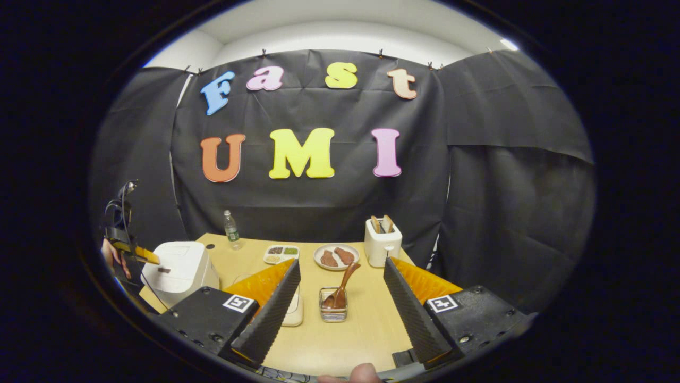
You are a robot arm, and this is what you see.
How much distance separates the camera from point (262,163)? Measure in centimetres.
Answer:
88.8 cm
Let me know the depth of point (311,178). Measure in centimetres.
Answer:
92.8 cm
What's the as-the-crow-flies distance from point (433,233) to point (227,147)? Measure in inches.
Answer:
58.5 in
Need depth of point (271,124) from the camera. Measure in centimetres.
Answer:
85.9 cm
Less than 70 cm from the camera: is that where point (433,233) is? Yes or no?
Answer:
no
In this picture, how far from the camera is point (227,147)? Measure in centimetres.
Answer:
82.6 cm
